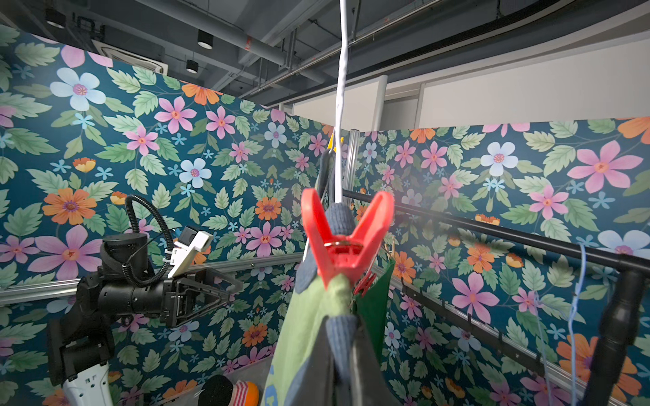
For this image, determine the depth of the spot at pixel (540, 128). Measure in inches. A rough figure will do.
22
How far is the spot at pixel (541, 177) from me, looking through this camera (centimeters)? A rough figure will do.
55
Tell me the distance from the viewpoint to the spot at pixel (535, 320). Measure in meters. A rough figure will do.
0.56
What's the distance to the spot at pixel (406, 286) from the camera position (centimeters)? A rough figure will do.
81
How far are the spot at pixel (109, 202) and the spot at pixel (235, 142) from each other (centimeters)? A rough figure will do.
37
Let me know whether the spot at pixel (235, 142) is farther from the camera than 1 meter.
no
